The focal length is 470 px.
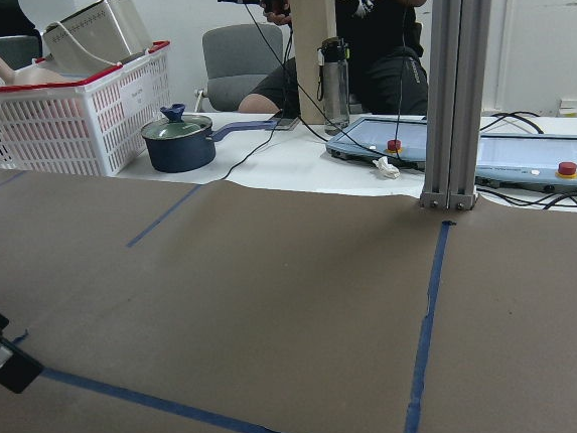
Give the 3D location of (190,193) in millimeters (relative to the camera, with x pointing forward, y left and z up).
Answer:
(761, 159, 37)

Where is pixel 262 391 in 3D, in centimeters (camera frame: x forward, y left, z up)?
(39.8, 2.2, -14.9)

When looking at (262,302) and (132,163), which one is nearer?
(262,302)

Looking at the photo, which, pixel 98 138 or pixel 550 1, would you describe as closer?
pixel 98 138

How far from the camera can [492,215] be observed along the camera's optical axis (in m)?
0.598

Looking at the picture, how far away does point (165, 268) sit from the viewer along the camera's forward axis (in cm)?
58.1

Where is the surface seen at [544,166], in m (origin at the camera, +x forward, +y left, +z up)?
(0.863, -0.479, 0.093)

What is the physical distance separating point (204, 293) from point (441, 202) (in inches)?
12.82

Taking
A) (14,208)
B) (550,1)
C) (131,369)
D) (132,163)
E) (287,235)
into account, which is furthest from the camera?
(550,1)

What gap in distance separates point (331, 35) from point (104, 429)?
105.7 centimetres

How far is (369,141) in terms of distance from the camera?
1061 mm

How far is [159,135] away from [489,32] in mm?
777

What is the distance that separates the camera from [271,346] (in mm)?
443

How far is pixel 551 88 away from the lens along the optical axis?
216.7 cm

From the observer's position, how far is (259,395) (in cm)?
39.5

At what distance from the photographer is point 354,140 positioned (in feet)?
3.466

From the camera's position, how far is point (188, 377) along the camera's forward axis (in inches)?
16.62

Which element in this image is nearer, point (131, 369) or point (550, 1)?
point (131, 369)

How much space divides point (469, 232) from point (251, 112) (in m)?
1.051

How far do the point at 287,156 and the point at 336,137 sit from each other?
12.6 cm

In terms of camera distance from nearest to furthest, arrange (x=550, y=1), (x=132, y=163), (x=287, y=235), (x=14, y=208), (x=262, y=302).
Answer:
1. (x=262, y=302)
2. (x=287, y=235)
3. (x=14, y=208)
4. (x=132, y=163)
5. (x=550, y=1)

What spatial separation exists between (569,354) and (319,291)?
0.785 feet

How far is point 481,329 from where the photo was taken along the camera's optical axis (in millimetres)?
431
